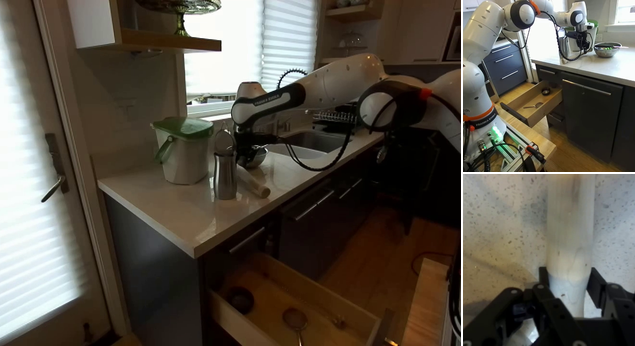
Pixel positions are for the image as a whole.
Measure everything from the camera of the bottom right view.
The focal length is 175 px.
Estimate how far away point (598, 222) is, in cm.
18.1
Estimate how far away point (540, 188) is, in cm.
16.2
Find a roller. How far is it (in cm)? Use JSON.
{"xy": [570, 226], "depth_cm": 13.7}
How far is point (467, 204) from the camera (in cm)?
16.4
